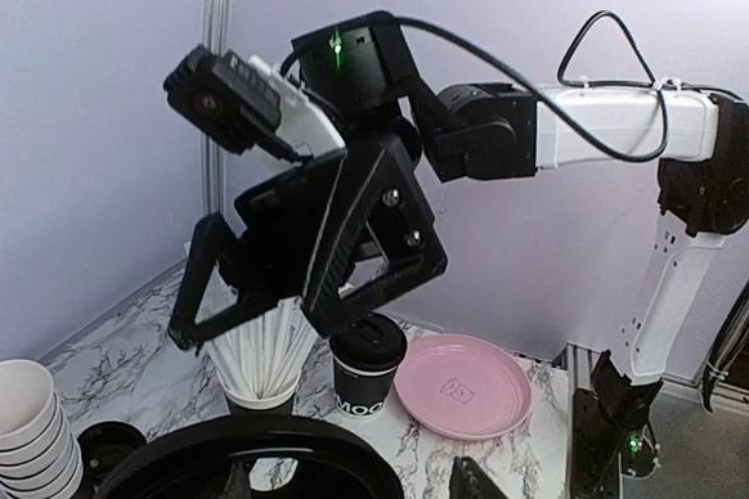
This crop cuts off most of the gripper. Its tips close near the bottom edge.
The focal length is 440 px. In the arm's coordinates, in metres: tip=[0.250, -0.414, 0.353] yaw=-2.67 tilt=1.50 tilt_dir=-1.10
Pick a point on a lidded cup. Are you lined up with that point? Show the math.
Lidded cup: pixel (367, 369)
Where the gripper would land, going straight down: below the image
Error right in the image ≈ 0.046 m
Error up in the image ≈ 0.292 m
Image right, in the arm's axes = (cos(yaw), sin(yaw)) = (cos(-2.67), sin(-2.67)) = (-0.891, -0.454)
Image up, in the arm's axes = (-sin(yaw), cos(yaw)) = (0.454, -0.891)
Move = error right × image right + error up × image up = 0.046 × (-0.891, -0.454) + 0.292 × (0.454, -0.891) = (0.092, -0.281) m
Goal = tip + move = (0.250, -0.414) + (0.092, -0.281) = (0.342, -0.695) m
Distance to move = √(0.092² + (-0.281)²) = 0.296 m
Lined up (within 0.02 m)? 0.296 ≥ 0.02, so no
